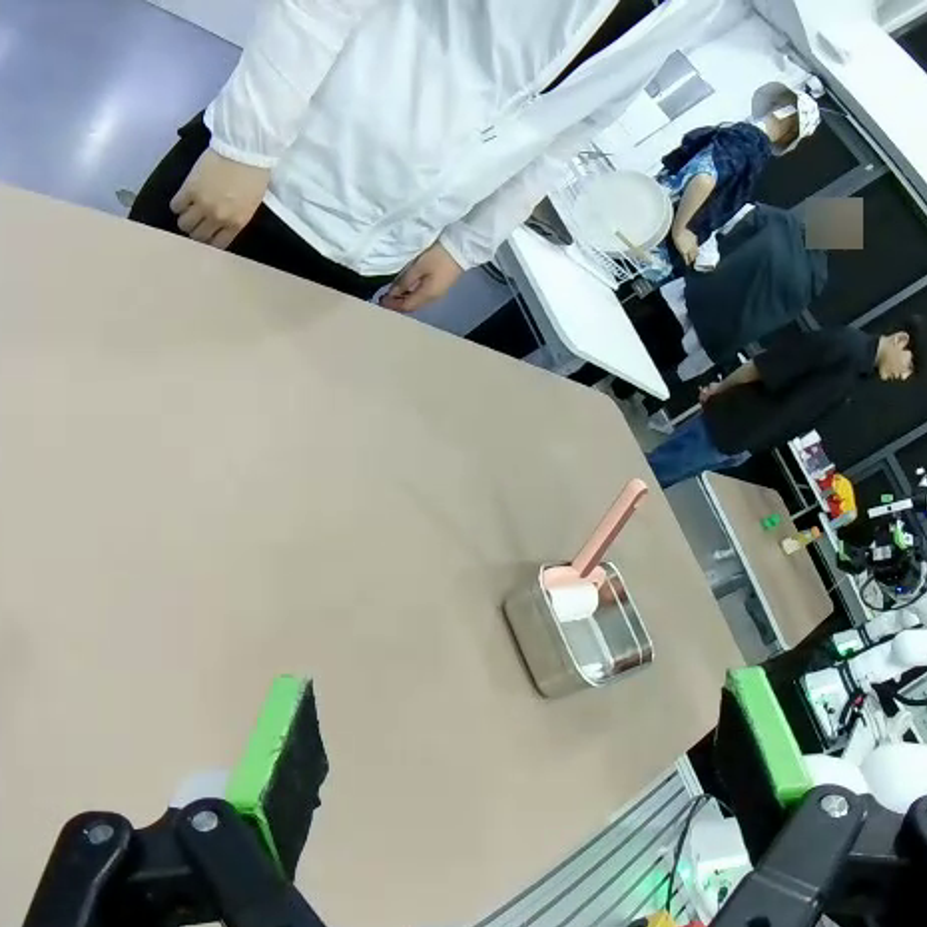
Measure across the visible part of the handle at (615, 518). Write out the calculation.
Actual size ≈ 10.9 cm
Opposite edges: (578, 573), (641, 480)
Size in pixels = √((641 − 578)² + (573 − 480)²) = 112 px
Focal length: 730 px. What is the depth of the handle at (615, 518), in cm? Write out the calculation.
Distance = focal length × actual size / size in pixels = 730 × 10.9 / 112 = 71.0 cm
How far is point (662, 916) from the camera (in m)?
0.773
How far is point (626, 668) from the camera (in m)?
0.752
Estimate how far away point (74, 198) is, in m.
1.496
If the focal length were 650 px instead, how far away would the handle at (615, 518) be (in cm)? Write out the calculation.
Distance = focal length × actual size / size in pixels = 650 × 10.9 / 112 = 63.3 cm
